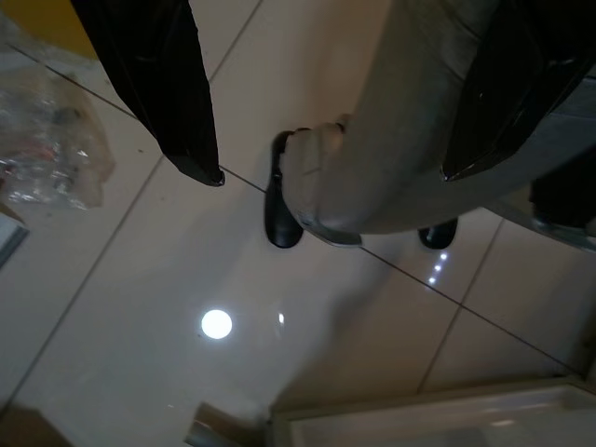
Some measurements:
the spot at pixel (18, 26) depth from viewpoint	0.532 m.
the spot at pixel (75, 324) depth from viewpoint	0.548 m.
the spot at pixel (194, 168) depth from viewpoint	0.097 m.
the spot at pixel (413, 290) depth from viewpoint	0.629 m.
